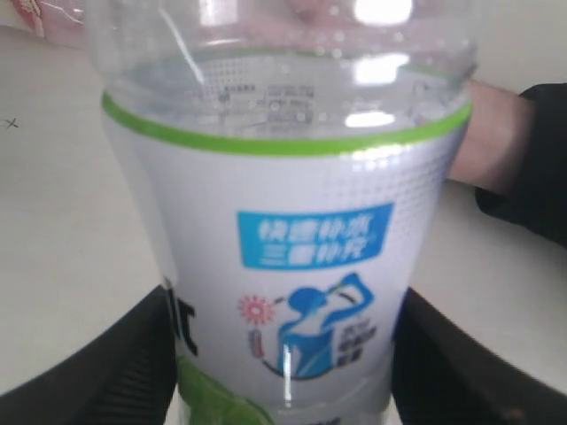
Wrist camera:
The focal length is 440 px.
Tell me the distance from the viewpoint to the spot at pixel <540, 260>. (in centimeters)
32.3
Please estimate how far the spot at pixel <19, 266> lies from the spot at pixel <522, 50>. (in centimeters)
39.8
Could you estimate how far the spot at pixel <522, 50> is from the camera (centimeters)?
32.5
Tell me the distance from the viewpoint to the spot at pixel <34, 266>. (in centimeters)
31.7
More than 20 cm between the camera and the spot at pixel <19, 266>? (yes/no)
yes
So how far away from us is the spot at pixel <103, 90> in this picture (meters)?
0.315
